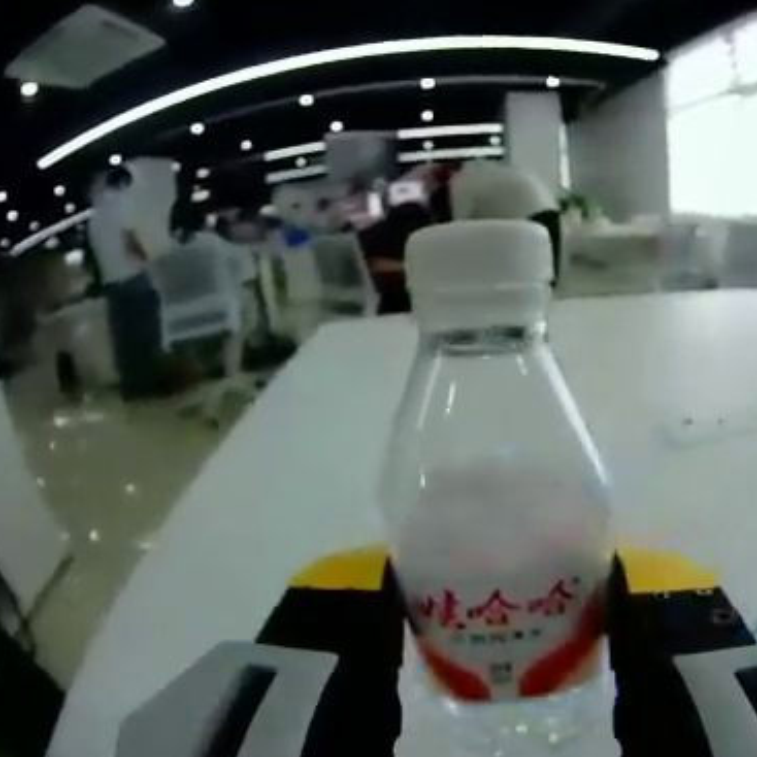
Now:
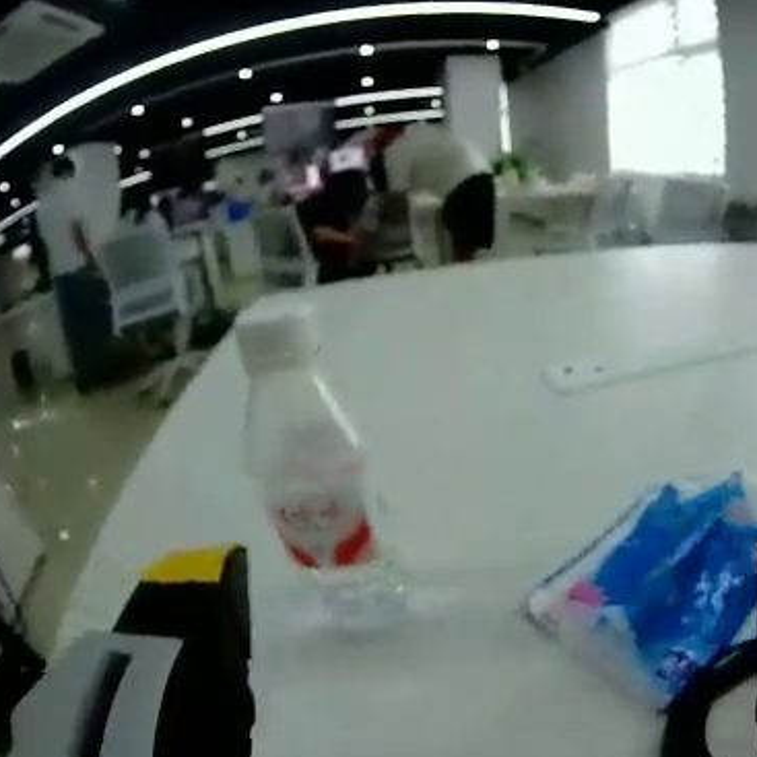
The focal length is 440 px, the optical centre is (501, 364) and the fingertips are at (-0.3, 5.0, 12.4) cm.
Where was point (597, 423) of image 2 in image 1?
[721, 478]
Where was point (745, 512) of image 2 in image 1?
out of view
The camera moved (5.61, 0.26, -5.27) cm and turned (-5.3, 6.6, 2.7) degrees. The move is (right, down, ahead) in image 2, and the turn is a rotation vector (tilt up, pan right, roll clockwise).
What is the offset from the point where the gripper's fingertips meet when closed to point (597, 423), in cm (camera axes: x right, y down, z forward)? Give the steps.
In image 1: (721, 478)
Lens distortion: too large to triangulate
Depth ~ 37.8 cm
Right of the camera ~ 8.4 cm
Down from the camera ~ 5.2 cm
From the fingertips = (right, down, depth) - fingertips = (8.4, 5.2, 37.8) - (-0.3, 5.0, 12.4) = (8.7, 0.2, 25.4) cm
Between the fingers? no
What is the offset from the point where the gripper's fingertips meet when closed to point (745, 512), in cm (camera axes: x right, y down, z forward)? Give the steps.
In image 1: out of view, so can't triangulate
Depth ~ 22.3 cm
Right of the camera ~ 14.6 cm
Down from the camera ~ 8.9 cm
From the fingertips = (right, down, depth) - fingertips = (14.6, 8.9, 22.3) - (-0.3, 5.0, 12.4) = (14.9, 3.9, 9.9) cm
Between the fingers? no
